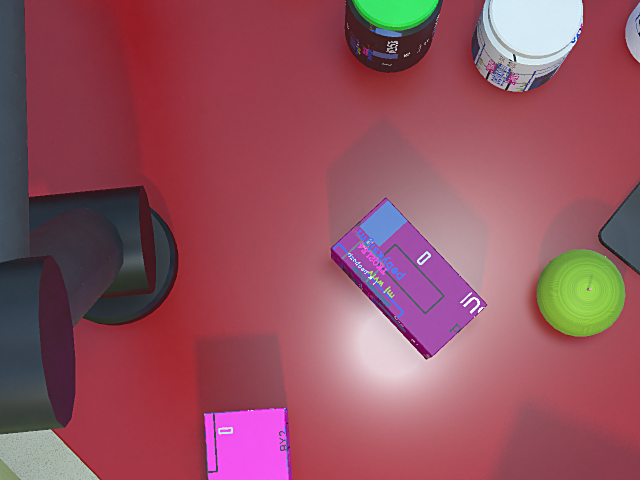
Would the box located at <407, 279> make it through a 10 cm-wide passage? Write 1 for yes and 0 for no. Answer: 1
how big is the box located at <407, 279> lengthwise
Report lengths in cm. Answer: 12.3 cm.
